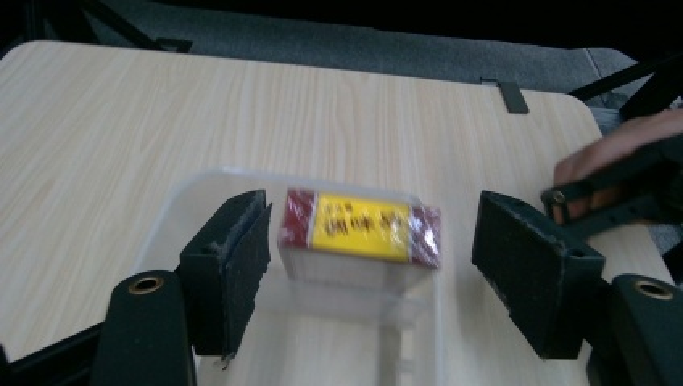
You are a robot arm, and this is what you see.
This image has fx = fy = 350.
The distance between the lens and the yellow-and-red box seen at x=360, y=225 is 5.1 inches.
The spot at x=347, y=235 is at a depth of 5.1 inches.
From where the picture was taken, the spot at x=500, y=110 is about 14.2 inches away.
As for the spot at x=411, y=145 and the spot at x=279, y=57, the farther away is the spot at x=279, y=57.
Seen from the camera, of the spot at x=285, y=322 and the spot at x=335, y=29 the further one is the spot at x=335, y=29.
